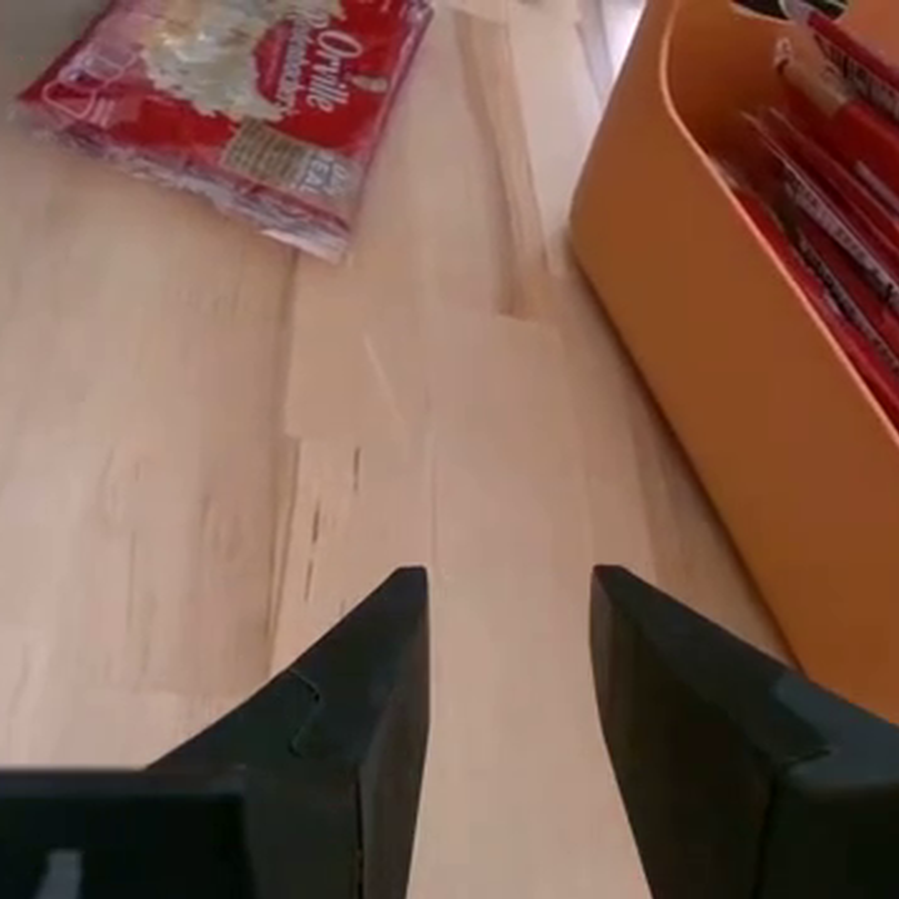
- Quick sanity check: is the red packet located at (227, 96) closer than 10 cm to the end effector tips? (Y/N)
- N
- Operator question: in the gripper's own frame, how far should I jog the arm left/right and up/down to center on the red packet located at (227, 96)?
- left 8.8 cm, up 7.4 cm
